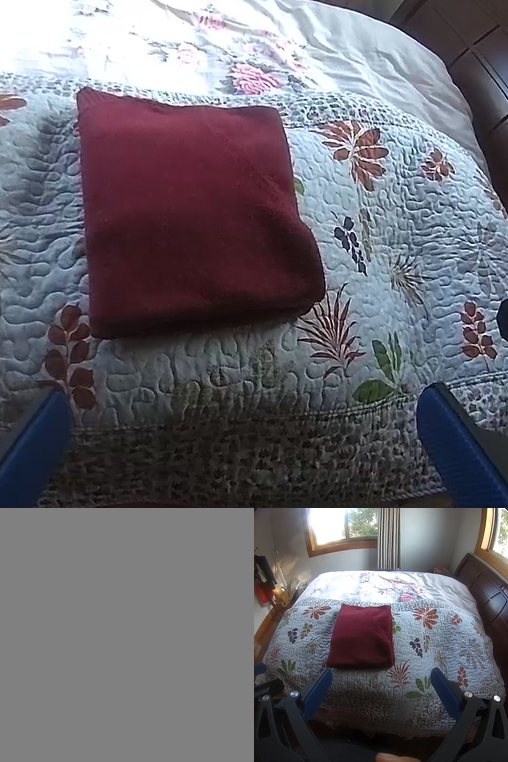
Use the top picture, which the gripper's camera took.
Measured across, the dark red garment at pixel (192, 210) comes to 22 cm.
The dark red garment at pixel (192, 210) appears at a camera distance of 41 cm.
